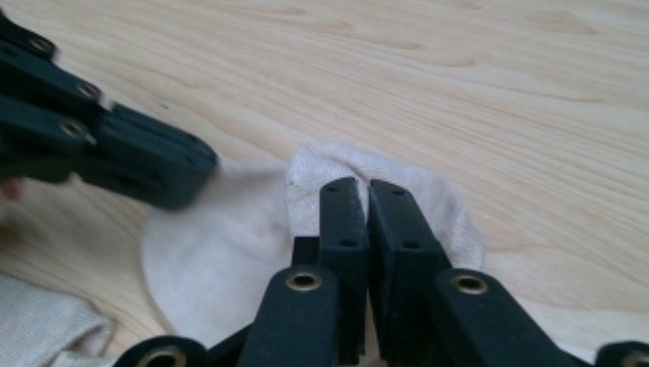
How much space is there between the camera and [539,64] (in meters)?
0.23

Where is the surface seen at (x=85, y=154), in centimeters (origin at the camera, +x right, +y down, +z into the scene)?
(-7.4, -0.9, 13.3)

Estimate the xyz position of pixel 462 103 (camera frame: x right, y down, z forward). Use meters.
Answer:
(0.068, -0.039, 0.212)

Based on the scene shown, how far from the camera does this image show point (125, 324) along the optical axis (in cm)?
14.8

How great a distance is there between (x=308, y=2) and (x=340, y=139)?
0.448 ft

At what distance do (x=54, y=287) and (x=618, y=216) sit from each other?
0.711ft

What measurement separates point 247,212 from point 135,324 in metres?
0.06

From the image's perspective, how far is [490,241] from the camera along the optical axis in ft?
0.52

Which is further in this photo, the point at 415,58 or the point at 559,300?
the point at 415,58

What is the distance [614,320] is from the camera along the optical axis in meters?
0.14

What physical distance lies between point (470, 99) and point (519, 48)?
2.22 inches

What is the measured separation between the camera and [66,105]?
0.14 metres

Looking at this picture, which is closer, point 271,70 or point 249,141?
point 249,141

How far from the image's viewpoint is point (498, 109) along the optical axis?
20.7 centimetres

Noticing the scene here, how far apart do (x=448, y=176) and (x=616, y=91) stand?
104mm

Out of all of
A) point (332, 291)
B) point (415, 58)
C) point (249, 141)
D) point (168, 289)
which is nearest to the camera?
point (332, 291)

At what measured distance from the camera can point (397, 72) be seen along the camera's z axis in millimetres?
233

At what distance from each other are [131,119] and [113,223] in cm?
5.5

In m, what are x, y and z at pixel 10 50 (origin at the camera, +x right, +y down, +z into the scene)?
(-0.099, -0.042, 0.136)

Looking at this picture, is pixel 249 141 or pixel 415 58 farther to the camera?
pixel 415 58

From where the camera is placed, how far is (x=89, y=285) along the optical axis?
16.0cm

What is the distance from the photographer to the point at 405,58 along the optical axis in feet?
0.79

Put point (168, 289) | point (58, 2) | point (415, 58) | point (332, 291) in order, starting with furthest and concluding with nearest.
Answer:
point (58, 2) → point (415, 58) → point (168, 289) → point (332, 291)
